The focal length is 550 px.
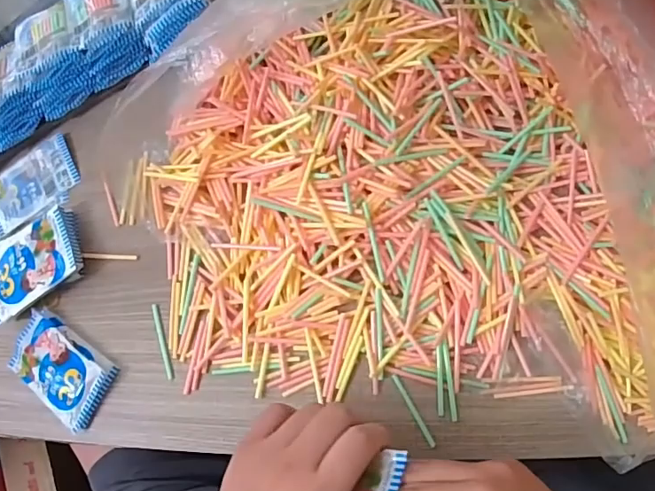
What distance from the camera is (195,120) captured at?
1.539ft

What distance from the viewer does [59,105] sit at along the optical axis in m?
0.493

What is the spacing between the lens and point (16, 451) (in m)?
0.793

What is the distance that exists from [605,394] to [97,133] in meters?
0.506

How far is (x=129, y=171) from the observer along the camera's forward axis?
1.577 feet

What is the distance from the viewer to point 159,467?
462mm

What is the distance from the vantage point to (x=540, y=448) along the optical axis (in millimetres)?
364

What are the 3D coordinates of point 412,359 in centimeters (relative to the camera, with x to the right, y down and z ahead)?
(6.3, 8.3, 39.3)

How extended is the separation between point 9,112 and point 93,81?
9.3 cm

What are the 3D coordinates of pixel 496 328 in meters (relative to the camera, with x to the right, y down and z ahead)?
(0.124, 0.058, 0.384)

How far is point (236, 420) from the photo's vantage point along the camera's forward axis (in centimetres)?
40.6

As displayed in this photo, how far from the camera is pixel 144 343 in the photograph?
1.430 feet

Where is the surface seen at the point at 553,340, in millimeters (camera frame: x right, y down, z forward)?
(167, 65, 374)

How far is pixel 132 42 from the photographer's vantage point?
18.75 inches
